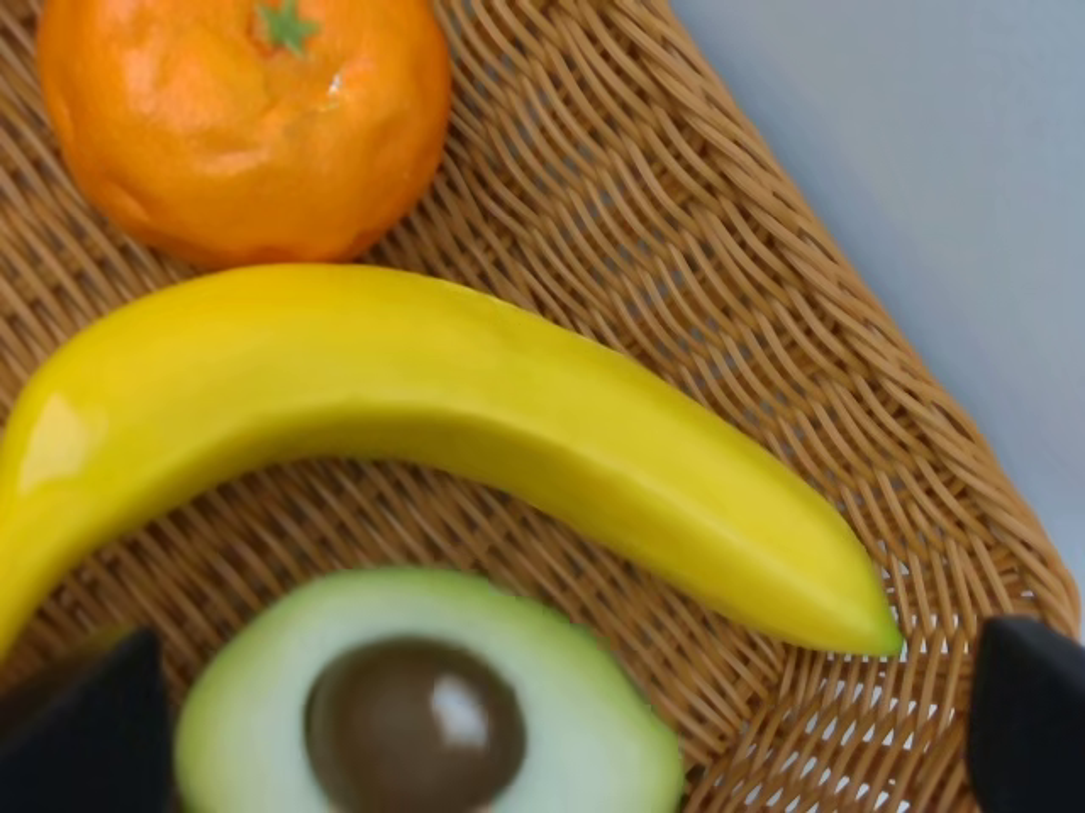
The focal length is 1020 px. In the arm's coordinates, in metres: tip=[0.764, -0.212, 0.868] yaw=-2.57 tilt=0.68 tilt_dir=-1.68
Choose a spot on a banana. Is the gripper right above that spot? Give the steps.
Banana: at (424, 407)
Going straight down, the gripper lands at: (396, 631)
Offset right in the image ~ 0.004 m
Offset up in the image ~ 0.039 m
Image right, in the arm's axes = (cos(yaw), sin(yaw)) = (cos(-2.57), sin(-2.57)) = (-0.841, -0.541)
Image up, in the arm's axes = (-sin(yaw), cos(yaw)) = (0.541, -0.841)
Move = offset right * image right + offset up * image up = 0.004 * (-0.841, -0.541) + 0.039 * (0.541, -0.841) = (0.018, -0.035) m
Target = tip + move = (0.764, -0.212) + (0.018, -0.035) = (0.782, -0.247) m
Length of the move = sqrt(0.018**2 + (-0.035)**2) = 0.039 m
Lined up (within 0.02 m)? 0.039 >= 0.02, so no
